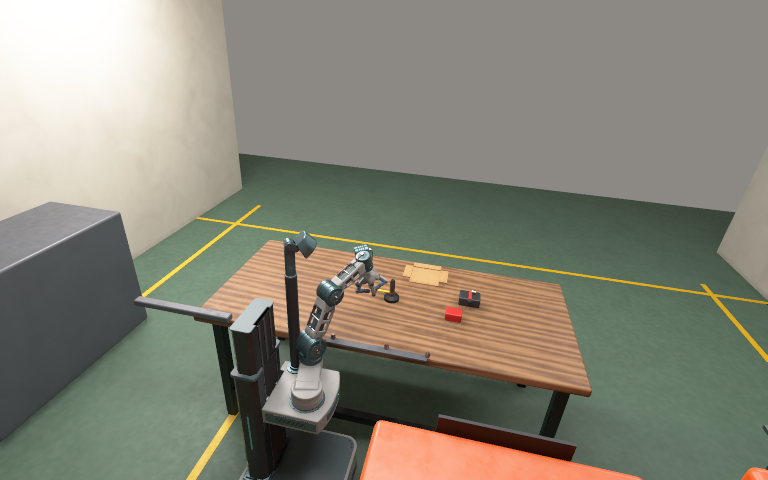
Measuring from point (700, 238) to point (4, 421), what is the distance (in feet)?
22.993

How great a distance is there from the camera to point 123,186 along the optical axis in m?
3.908

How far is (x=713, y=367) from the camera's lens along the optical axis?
10.541ft

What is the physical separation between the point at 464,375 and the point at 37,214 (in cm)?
318.0

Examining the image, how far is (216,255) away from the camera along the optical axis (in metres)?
4.313

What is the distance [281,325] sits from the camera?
2133 mm

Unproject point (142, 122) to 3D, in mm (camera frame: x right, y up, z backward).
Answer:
(-2353, 1145, -4022)

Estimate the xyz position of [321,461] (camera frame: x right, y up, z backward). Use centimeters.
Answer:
(-31.6, -112.0, -208.8)

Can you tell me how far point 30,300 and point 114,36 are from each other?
96.15 inches

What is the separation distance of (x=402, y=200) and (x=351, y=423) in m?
3.812

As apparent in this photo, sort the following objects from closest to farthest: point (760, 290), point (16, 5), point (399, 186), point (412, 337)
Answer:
1. point (412, 337)
2. point (16, 5)
3. point (760, 290)
4. point (399, 186)

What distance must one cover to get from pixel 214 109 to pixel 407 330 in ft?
13.953

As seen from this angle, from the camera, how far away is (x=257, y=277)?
251.6 centimetres

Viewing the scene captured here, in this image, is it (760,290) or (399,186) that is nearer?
(760,290)

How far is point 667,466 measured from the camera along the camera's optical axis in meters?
2.441

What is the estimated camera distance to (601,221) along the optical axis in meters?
5.662

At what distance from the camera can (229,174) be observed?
18.547ft

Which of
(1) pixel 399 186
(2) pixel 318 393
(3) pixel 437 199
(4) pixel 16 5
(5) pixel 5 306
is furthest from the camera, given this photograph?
(1) pixel 399 186

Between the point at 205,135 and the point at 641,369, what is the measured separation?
16.618 ft

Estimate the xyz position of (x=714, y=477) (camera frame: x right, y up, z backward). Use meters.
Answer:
(1.918, -1.378, -2.395)

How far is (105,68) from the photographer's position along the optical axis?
3.538 metres

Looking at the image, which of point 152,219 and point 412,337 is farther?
point 152,219

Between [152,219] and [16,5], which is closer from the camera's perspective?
[16,5]
